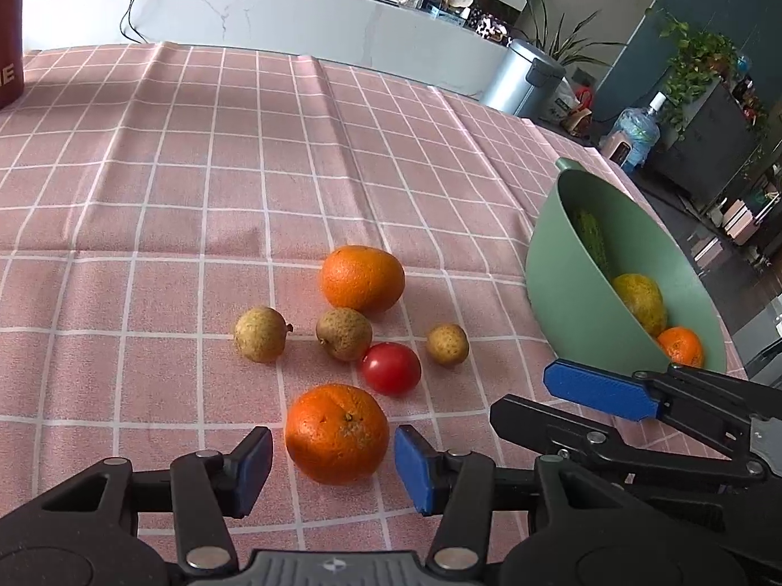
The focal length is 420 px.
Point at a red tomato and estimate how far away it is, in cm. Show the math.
Location: (392, 369)
Edges: (361, 369), (420, 369)
Span in pixels = 420 − 361 = 59 px
Real span ≈ 3.0 cm
Distance = focal length × real span ÷ span in pixels = 420 × 3.0 ÷ 59 = 21.4 cm
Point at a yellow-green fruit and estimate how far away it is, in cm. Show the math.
Location: (445, 341)
Edges: (426, 344), (469, 344)
Span in pixels = 469 − 426 = 43 px
Real span ≈ 2.3 cm
Distance = focal length × real span ÷ span in pixels = 420 × 2.3 ÷ 43 = 22.5 cm
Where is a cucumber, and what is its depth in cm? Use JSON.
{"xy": [584, 221], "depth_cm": 28.2}
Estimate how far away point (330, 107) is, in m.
0.356
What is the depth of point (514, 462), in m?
0.210
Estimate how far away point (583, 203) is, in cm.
29.3
